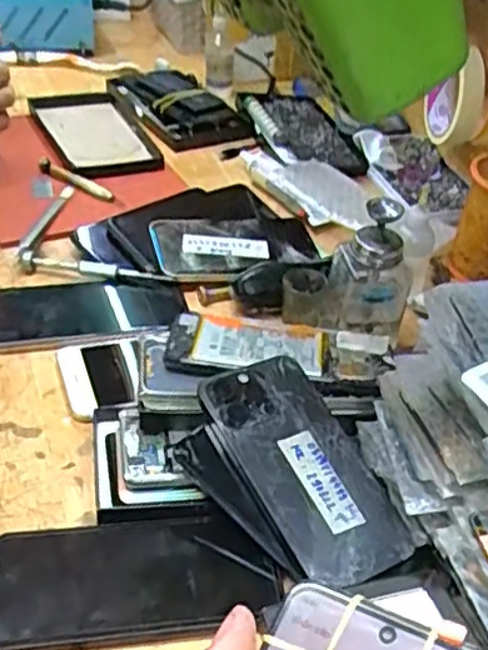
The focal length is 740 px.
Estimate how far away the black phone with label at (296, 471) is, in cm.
45.8
